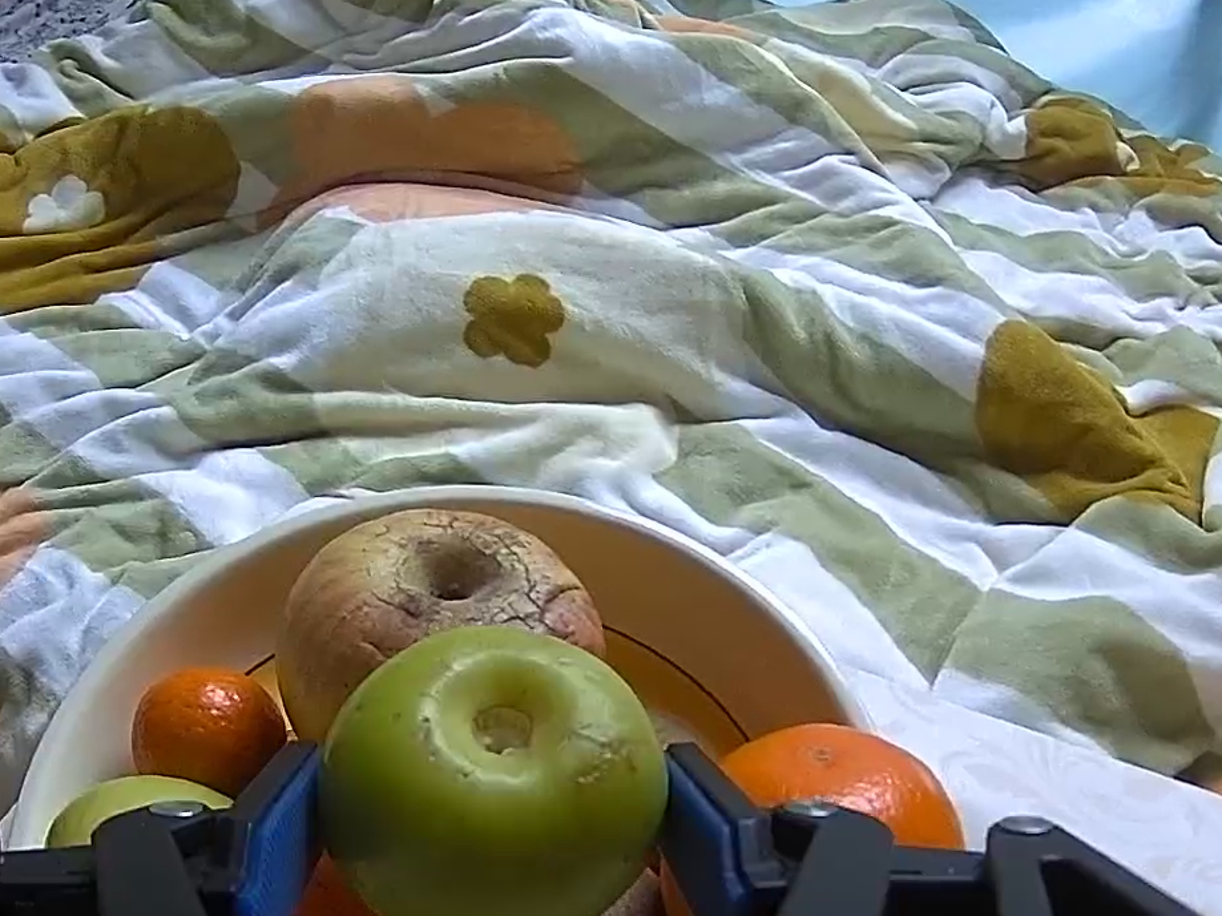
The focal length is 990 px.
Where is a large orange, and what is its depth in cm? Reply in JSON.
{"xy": [838, 763], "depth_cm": 16.1}
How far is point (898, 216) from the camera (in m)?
0.650
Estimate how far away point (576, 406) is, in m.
0.589
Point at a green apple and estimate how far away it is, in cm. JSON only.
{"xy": [489, 793], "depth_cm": 11.3}
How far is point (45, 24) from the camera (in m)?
0.939
